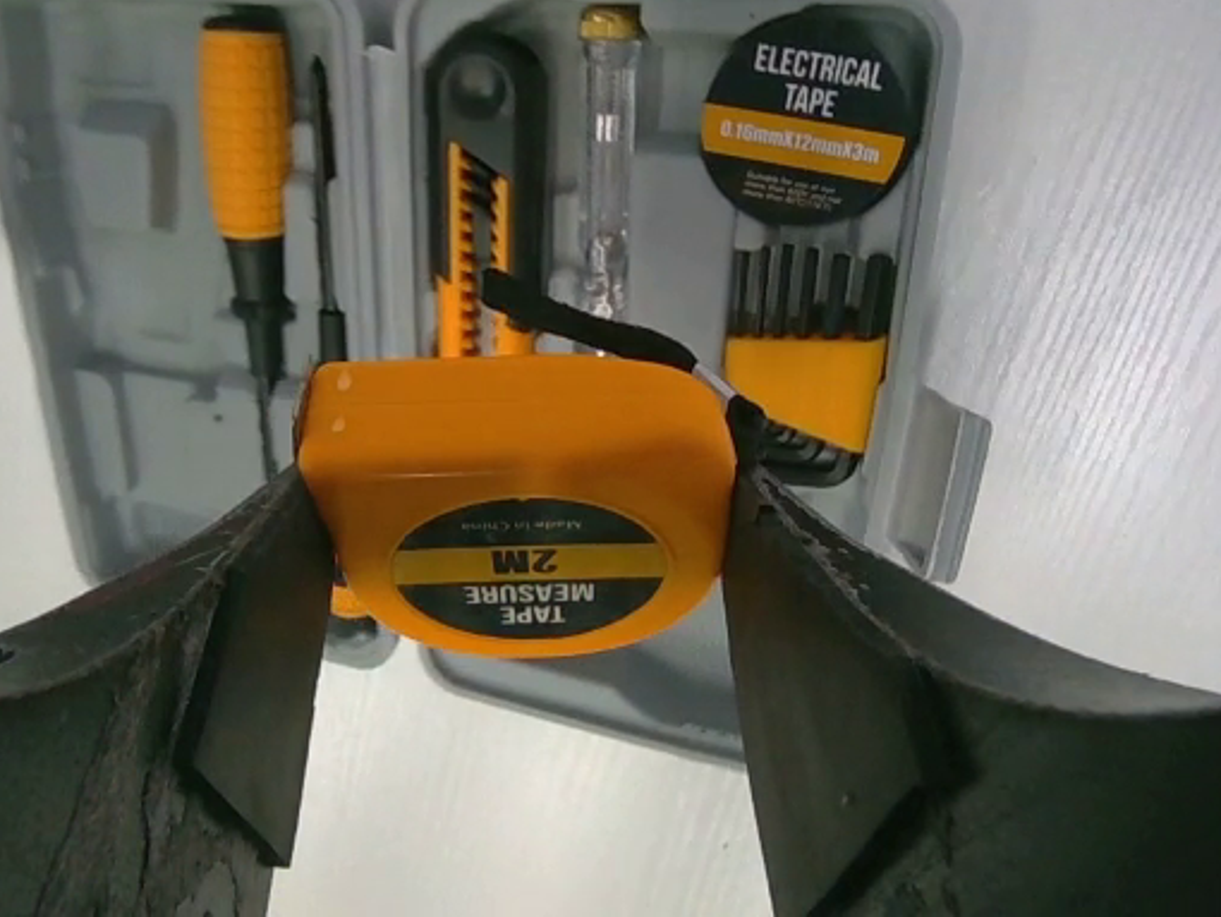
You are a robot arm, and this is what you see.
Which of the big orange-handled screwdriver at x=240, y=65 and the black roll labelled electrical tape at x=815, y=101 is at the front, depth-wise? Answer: the black roll labelled electrical tape
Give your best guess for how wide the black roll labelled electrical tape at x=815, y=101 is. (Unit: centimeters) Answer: 4cm
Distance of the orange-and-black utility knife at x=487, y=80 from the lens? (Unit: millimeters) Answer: 214mm
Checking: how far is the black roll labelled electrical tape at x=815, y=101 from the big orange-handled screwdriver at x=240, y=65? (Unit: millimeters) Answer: 137mm
